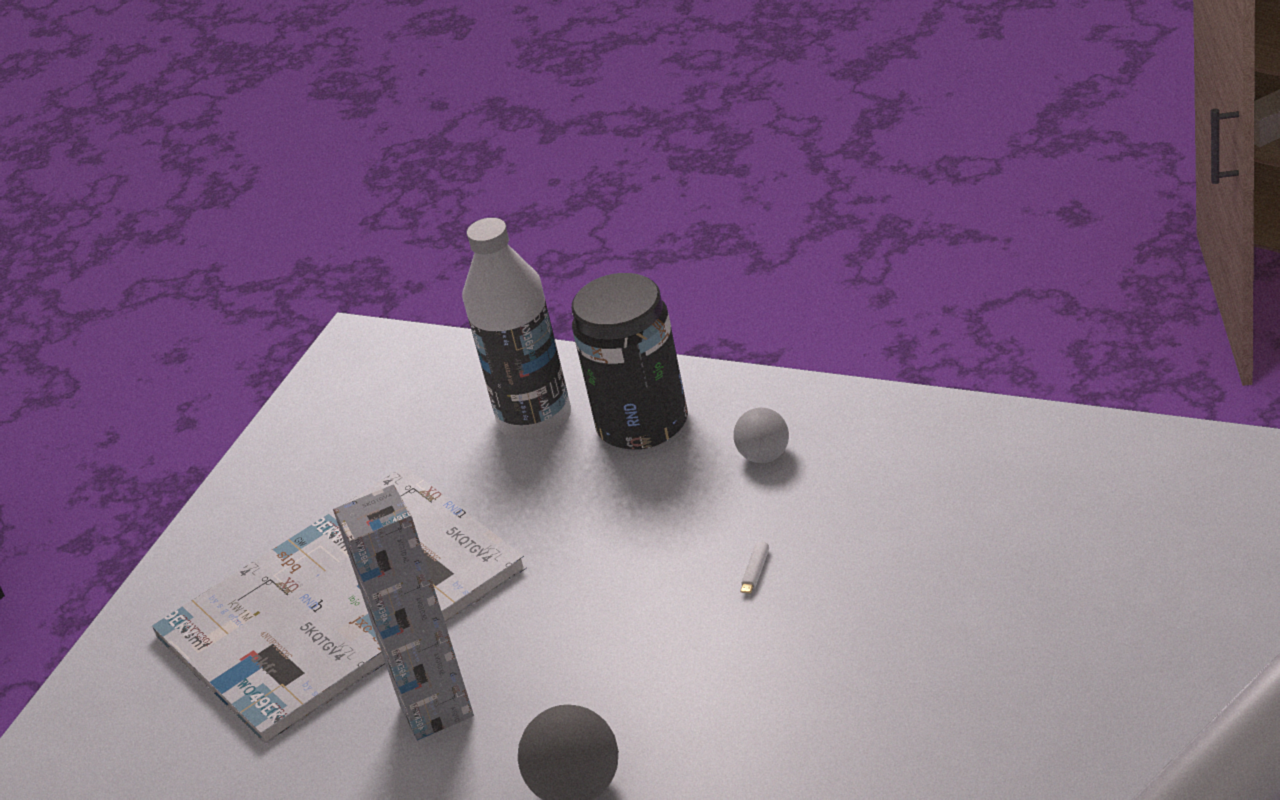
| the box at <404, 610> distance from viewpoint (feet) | 5 |
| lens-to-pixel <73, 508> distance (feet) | 11 |
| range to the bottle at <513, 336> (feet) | 6 |
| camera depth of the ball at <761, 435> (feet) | 5 |
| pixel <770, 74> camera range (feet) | 13 |
